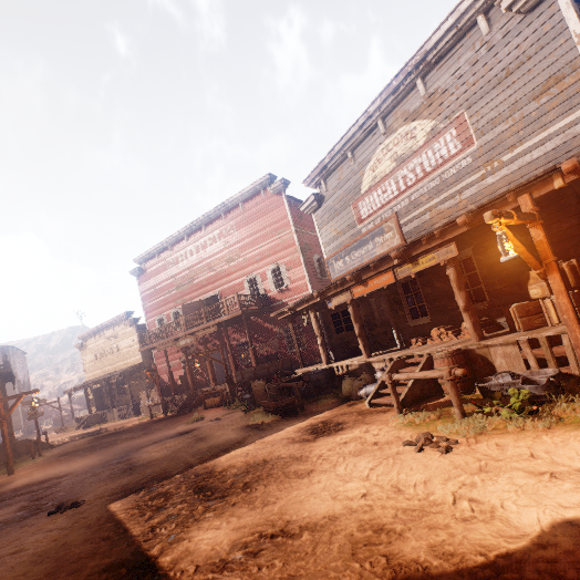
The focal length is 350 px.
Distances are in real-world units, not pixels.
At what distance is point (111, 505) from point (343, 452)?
14.8 ft

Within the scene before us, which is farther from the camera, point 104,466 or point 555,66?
point 104,466

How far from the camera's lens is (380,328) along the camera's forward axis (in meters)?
14.6

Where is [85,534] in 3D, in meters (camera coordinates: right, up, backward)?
(-3.20, -3.82, -5.18)

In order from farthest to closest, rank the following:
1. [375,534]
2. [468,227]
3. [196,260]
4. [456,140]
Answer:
1. [196,260]
2. [456,140]
3. [468,227]
4. [375,534]

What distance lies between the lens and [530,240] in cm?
881

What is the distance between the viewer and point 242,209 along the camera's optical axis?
78.8 ft

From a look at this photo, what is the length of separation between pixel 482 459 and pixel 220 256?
73.2 feet

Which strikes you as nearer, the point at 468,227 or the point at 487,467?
the point at 487,467

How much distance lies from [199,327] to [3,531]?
51.0ft

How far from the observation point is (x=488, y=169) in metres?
9.41

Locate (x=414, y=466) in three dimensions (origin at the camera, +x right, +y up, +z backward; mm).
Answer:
(1679, -2409, -4824)

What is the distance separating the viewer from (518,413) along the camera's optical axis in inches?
211

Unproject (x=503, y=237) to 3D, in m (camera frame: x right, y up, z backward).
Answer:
(2.89, 0.71, -5.08)

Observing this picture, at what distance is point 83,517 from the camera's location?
6.01 meters

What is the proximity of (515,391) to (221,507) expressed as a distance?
477cm

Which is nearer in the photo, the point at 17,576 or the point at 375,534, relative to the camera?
the point at 375,534

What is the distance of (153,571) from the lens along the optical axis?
12.0 ft

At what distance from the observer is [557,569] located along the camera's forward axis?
249 centimetres

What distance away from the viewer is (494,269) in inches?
380

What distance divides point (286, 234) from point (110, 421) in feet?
70.7

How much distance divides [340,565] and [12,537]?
6.40 meters

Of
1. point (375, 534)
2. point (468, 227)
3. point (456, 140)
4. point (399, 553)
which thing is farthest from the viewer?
point (456, 140)
